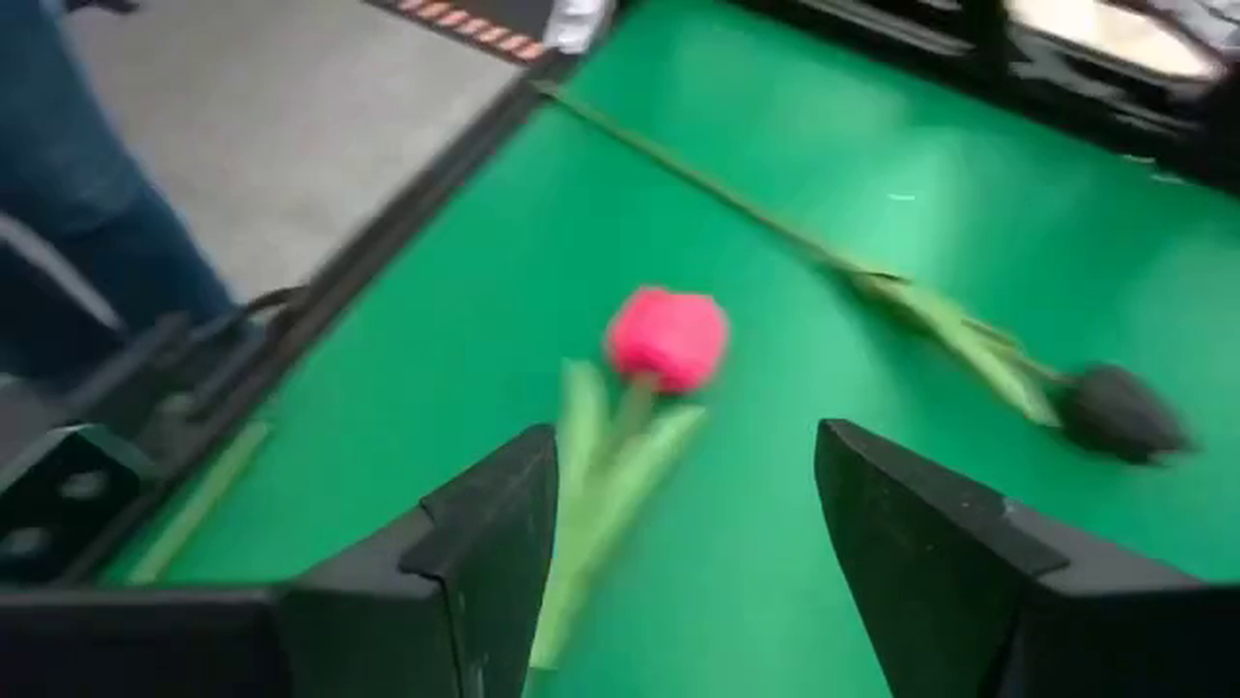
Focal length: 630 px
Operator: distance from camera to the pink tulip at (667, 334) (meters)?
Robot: approx. 0.234 meters
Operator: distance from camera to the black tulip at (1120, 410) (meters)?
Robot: approx. 0.245 meters
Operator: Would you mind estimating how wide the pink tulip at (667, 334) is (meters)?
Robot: approx. 0.045 meters
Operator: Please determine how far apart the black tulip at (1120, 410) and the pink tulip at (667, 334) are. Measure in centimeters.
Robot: approx. 18.1 centimeters
